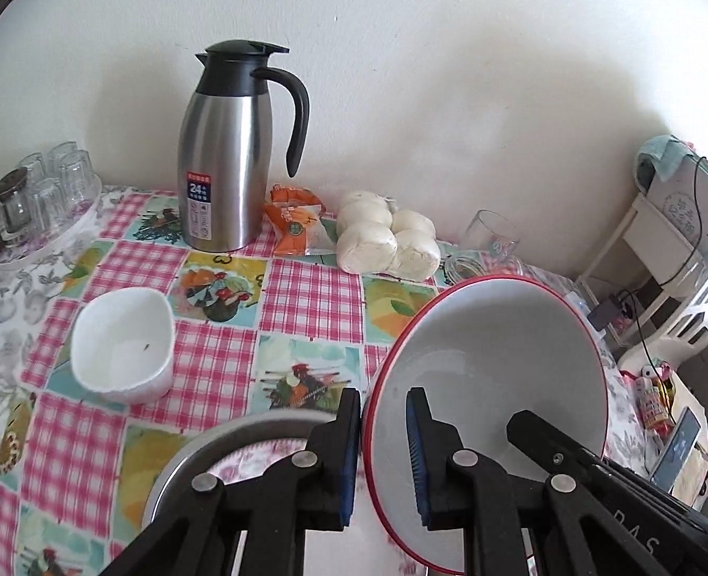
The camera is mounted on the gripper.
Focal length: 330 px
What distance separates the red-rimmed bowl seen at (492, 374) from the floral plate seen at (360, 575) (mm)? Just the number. 189
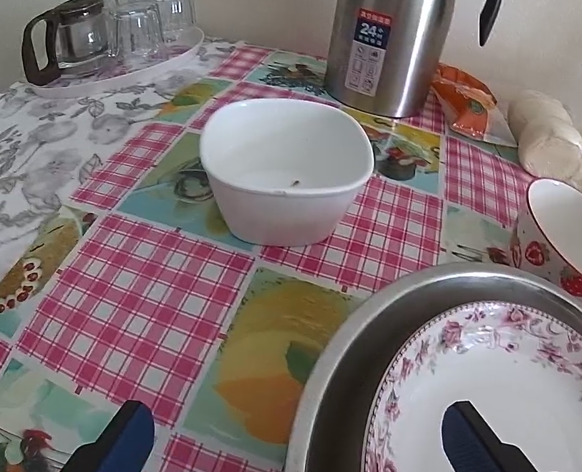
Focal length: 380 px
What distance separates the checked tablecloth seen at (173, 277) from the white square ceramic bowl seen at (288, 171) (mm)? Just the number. 130
